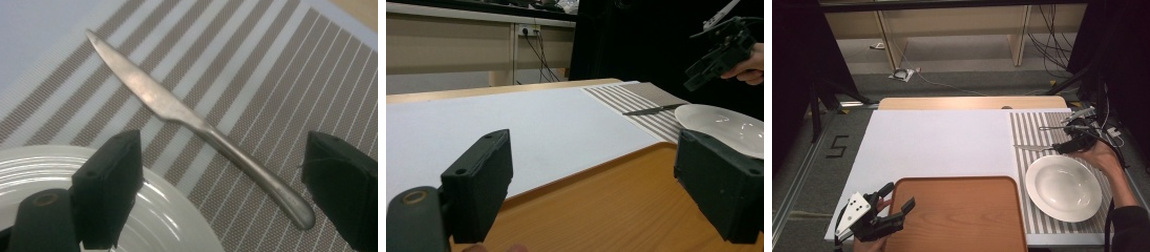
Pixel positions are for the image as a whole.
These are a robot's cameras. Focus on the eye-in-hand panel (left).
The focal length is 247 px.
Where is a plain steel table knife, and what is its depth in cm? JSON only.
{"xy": [198, 123], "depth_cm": 19.7}
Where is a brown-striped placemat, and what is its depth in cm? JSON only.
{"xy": [322, 88], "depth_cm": 22.9}
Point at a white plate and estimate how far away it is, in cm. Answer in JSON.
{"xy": [11, 179], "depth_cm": 14.0}
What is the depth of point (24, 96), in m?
0.180
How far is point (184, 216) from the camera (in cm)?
14.7
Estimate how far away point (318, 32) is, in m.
0.245
